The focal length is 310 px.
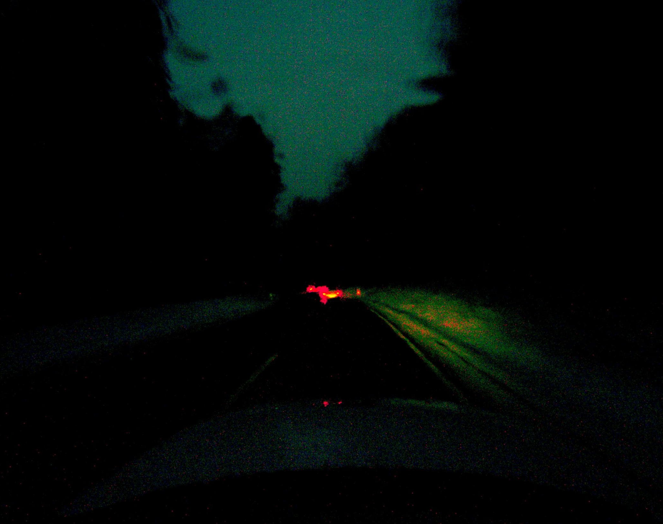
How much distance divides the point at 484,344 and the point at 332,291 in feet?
69.1

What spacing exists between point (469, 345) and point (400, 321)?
4.85 meters

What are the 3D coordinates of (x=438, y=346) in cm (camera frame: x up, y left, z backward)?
(-186, -238, -671)

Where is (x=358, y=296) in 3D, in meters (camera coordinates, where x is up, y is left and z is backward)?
(-3.46, -2.73, -30.82)

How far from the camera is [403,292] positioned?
22.2m

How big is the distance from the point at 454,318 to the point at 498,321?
7.51ft

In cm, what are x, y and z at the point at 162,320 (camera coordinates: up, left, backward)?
(-213, 614, -1161)

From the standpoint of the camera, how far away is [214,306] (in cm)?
1724

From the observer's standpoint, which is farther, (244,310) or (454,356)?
(244,310)

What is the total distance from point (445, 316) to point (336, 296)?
1702 centimetres

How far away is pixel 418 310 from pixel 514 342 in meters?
7.85

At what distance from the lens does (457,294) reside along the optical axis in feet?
40.7

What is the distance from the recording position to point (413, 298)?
17412 millimetres

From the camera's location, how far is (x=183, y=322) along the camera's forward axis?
441 inches

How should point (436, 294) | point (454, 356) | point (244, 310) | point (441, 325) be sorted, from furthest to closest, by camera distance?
point (244, 310) → point (436, 294) → point (441, 325) → point (454, 356)

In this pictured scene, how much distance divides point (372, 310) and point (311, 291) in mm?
29321

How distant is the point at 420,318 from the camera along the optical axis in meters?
11.7

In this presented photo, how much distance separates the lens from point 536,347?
5.47m

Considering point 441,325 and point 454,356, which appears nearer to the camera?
point 454,356

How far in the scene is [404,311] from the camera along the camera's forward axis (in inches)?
564

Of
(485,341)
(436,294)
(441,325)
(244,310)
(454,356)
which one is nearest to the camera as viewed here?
(454,356)

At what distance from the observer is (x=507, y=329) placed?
22.6ft
